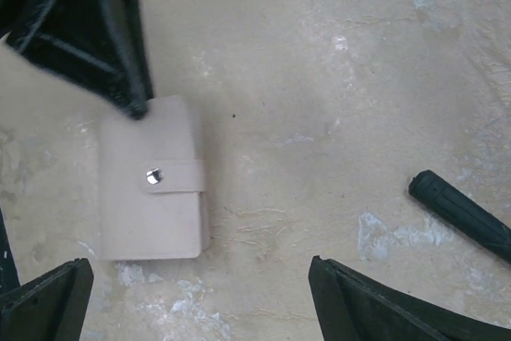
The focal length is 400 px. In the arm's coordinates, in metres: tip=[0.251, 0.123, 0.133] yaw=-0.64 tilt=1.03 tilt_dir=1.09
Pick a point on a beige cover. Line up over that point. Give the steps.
Beige cover: pixel (153, 213)
Spot straight below the gripper: (247, 285)
Offset right in the picture ~ -0.055 m
Offset up in the picture ~ 0.046 m
Picture right, in the arm's axes = (cos(yaw), sin(yaw)) = (cos(-0.64), sin(-0.64)) = (0.802, -0.597)
Picture up, in the arm's axes = (-sin(yaw), cos(yaw)) = (0.597, 0.802)
Move = offset right * picture right + offset up * picture up = -0.055 * (0.802, -0.597) + 0.046 * (0.597, 0.802) = (-0.017, 0.070) m
Goal = tip + move = (0.251, 0.123) + (-0.017, 0.070) = (0.234, 0.193) m
Length of the move = sqrt((-0.017)**2 + 0.070**2) = 0.072 m
Already lined up (within 0.02 m)? 0.072 >= 0.02, so no
